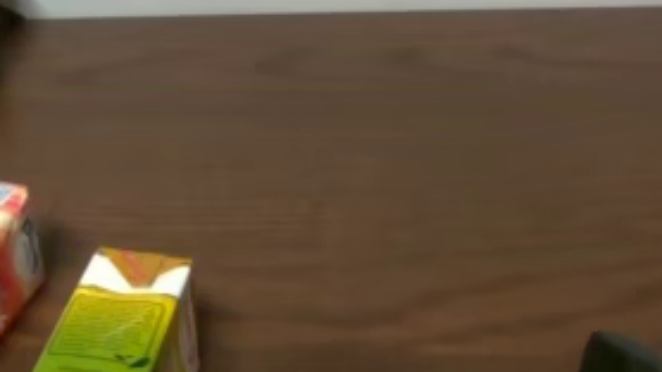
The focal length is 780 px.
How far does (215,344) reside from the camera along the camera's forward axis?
322 millimetres

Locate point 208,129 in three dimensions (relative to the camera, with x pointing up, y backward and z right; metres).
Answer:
(0.033, -0.460, -0.074)

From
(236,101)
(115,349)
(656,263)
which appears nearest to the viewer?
(115,349)

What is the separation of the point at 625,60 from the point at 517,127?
0.408 feet

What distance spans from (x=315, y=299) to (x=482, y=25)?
0.32m

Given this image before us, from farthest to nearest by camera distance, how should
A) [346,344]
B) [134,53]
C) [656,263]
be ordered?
1. [134,53]
2. [656,263]
3. [346,344]

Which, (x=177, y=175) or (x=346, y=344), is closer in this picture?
(x=346, y=344)

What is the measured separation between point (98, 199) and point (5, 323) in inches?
4.03

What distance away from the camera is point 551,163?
444 mm

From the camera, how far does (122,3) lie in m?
0.58

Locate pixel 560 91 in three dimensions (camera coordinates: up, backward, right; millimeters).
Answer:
(59, -511, 137)

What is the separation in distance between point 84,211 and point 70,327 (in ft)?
0.50

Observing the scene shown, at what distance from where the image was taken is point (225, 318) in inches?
13.20

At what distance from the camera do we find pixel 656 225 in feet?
1.33

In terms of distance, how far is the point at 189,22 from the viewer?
58.4 centimetres

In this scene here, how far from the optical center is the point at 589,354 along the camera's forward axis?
0.10 meters

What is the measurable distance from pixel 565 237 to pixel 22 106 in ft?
1.06

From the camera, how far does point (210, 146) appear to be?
44.5 cm

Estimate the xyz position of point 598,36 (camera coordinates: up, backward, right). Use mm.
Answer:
(105, -578, 181)

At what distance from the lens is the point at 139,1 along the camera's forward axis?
58.5 cm

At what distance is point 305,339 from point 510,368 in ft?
0.26

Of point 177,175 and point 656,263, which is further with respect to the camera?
point 177,175
